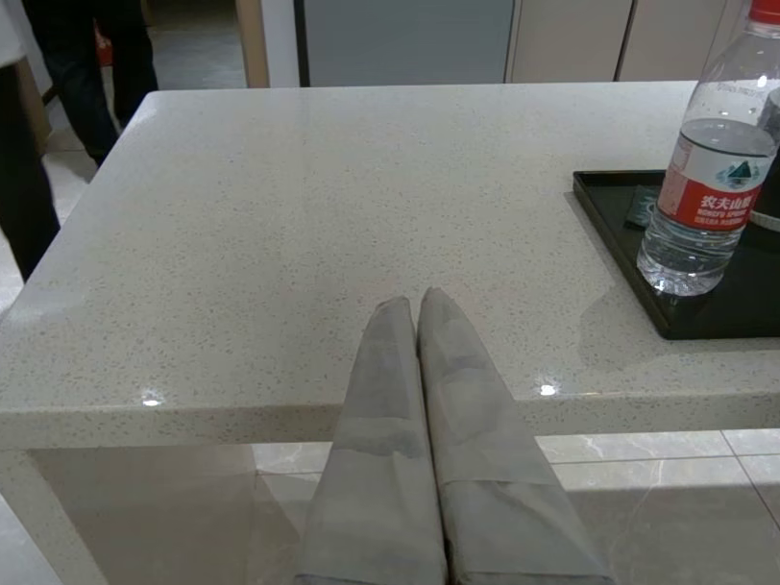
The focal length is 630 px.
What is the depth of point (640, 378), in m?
0.442
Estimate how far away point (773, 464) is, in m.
1.490
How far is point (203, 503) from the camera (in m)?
0.974
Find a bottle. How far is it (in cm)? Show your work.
Position in the image: (713, 174)
Endpoints: (680, 124), (774, 162)
Apparent span = sqrt((774 - 680)^2 + (162 - 124)^2) = 101 px
True span: about 6.6 cm
Distance = focal length * true span / apparent span = 630 * 6.6 / 101 = 41.2 cm
